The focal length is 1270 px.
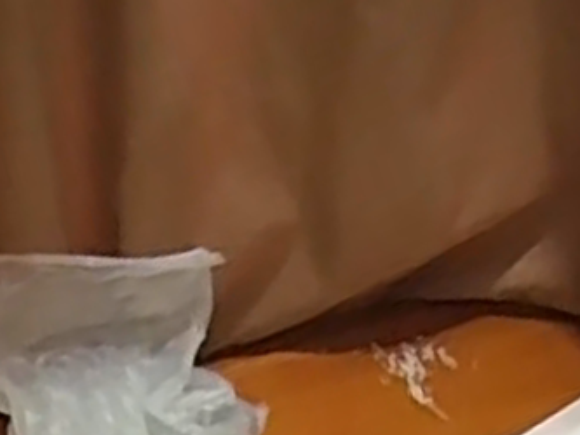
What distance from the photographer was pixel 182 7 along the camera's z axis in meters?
0.818

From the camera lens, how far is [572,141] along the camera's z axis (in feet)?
3.168

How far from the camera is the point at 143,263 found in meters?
0.899

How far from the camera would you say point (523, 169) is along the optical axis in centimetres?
99.7

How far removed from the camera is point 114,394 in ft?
2.904

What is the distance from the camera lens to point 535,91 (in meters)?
0.962

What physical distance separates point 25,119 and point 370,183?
10.10 inches

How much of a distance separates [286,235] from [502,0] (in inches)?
9.19

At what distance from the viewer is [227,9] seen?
0.828 m

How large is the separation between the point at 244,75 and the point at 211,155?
0.069 metres

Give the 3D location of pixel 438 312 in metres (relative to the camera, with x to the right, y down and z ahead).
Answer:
(0.127, 0.081, 1.084)

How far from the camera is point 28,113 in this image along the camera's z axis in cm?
80.3

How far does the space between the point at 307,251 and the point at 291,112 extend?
0.131 metres

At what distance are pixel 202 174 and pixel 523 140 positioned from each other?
0.253 metres

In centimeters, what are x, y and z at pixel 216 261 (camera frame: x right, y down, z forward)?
(-5.3, 3.2, 92.8)

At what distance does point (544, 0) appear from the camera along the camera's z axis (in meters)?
0.914

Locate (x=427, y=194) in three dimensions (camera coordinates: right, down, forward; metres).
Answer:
(0.101, -0.017, 0.936)
